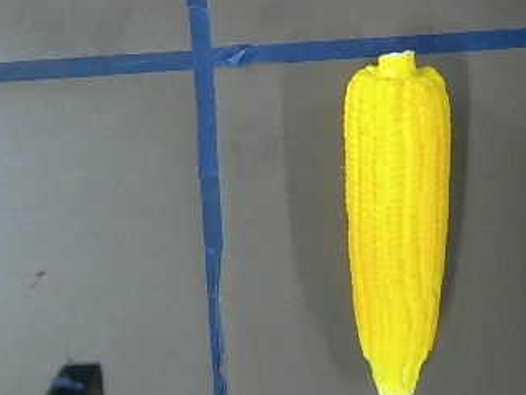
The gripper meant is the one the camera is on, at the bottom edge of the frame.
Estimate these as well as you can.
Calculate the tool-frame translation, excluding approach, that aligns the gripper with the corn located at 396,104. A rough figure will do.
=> right 4 centimeters and up 4 centimeters
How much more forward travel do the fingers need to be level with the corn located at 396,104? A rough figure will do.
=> 19 centimeters
